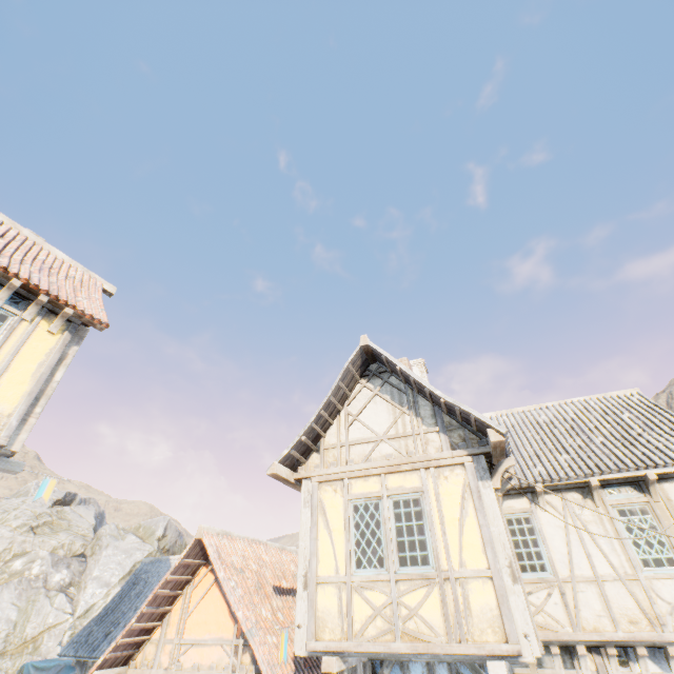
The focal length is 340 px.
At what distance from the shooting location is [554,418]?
10.9 meters

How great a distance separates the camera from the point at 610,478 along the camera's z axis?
8094 millimetres

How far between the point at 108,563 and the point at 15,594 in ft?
20.7

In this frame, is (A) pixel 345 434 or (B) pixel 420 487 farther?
(A) pixel 345 434

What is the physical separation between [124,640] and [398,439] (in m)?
8.37

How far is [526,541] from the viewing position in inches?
324

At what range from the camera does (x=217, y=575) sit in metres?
8.30

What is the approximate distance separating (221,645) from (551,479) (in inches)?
355

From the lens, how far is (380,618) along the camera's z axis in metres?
5.95

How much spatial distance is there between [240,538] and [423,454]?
6.75m

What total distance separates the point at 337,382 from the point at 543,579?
21.3ft

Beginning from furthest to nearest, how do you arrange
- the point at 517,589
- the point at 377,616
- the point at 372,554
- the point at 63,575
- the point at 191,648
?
the point at 63,575, the point at 191,648, the point at 372,554, the point at 377,616, the point at 517,589

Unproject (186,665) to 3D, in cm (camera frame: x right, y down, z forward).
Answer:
(-365, 798, 820)

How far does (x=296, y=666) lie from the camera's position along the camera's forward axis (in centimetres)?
765

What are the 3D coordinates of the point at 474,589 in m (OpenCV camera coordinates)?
(2.33, 4.28, 5.71)

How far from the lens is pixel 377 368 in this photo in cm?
895

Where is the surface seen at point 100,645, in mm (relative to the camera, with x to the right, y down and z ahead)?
(-8134, 10597, 11594)

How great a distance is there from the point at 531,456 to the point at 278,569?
28.0 ft

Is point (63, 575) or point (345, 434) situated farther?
point (63, 575)

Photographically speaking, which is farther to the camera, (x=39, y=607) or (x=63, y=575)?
(x=63, y=575)

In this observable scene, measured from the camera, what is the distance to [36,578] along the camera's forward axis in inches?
1131

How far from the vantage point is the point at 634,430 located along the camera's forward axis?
927cm

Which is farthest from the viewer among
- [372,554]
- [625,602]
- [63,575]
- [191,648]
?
[63,575]
